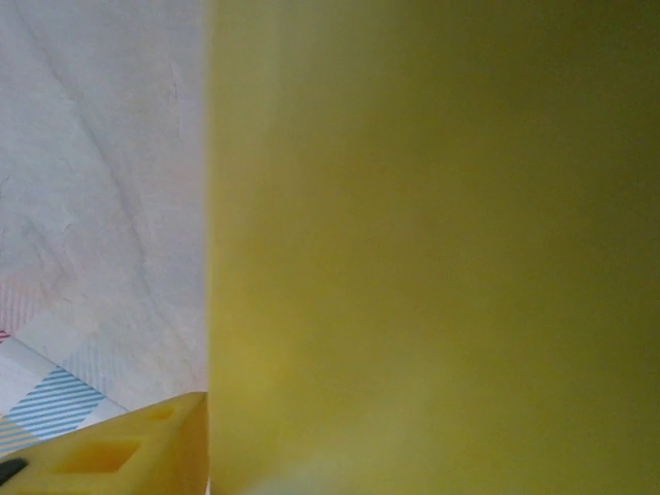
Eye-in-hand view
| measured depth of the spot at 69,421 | 0.568 m |
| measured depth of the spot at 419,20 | 0.129 m |
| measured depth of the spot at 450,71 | 0.134 m |
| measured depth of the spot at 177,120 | 0.199 m |
